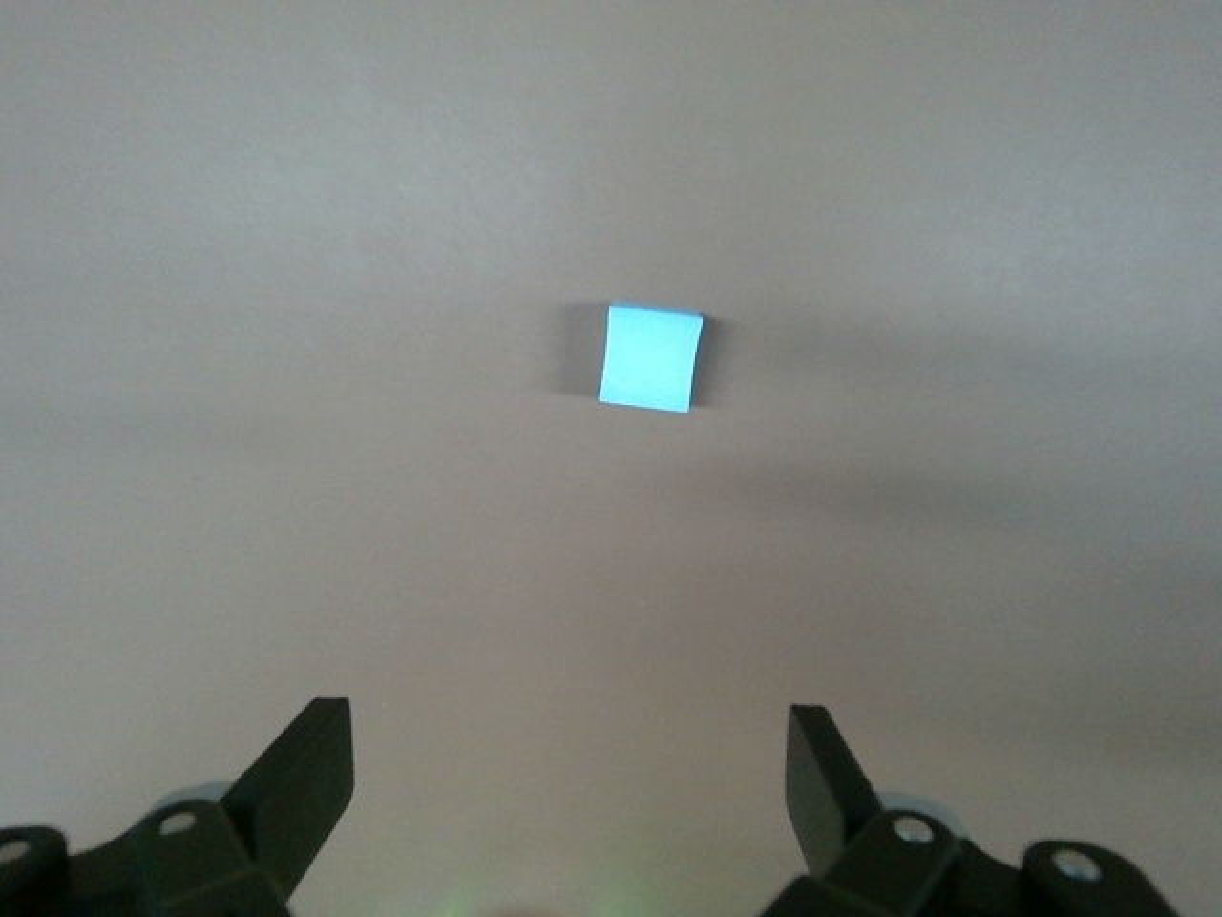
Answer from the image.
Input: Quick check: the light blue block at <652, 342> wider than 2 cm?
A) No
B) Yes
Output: B) Yes
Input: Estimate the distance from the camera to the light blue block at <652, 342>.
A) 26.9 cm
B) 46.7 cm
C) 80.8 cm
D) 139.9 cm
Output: B) 46.7 cm
